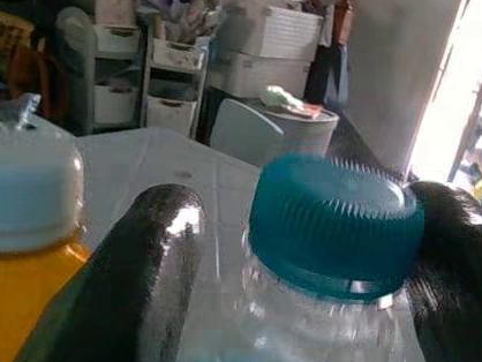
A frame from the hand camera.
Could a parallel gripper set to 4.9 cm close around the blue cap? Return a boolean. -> true
